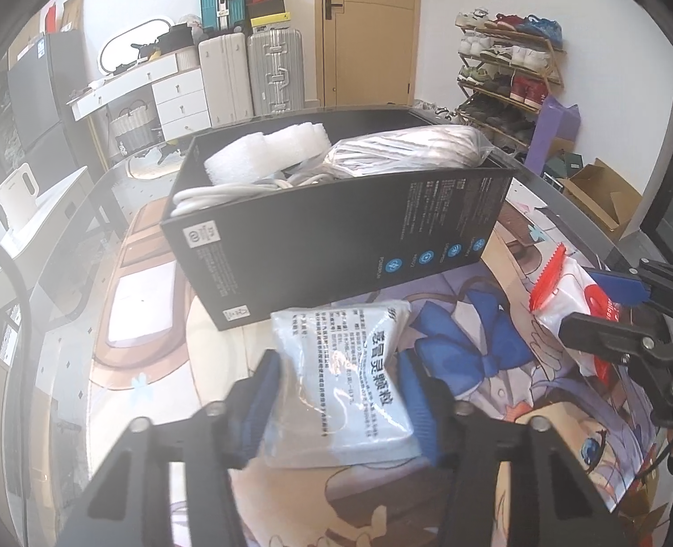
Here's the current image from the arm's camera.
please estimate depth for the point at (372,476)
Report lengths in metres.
0.091 meters
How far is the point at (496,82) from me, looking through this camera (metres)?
1.123 meters
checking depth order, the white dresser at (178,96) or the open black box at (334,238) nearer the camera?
the open black box
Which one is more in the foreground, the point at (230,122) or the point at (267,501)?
the point at (267,501)
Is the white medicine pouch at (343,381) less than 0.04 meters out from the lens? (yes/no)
no
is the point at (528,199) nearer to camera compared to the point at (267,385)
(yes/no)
no
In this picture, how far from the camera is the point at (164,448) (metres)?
0.057 meters
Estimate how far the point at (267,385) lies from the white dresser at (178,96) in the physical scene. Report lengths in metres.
1.971 meters
